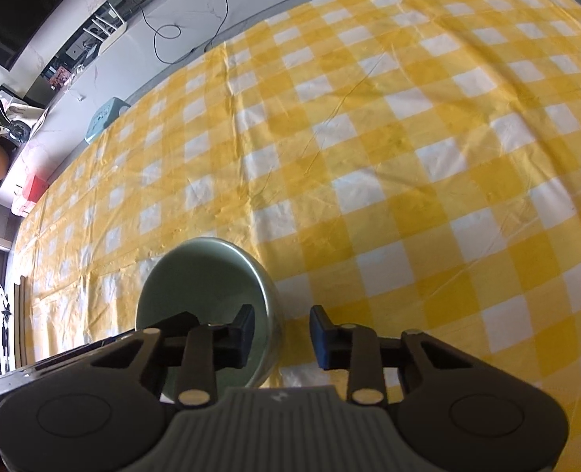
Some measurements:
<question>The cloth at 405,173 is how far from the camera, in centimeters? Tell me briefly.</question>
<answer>Approximately 18.5 cm.</answer>
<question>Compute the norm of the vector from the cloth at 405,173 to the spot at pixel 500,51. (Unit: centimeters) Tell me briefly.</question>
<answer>17.5 cm or so.</answer>
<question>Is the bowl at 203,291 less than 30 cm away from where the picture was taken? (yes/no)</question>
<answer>Yes.</answer>
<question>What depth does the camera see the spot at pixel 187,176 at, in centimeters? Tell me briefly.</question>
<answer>About 26.4 cm from the camera.</answer>
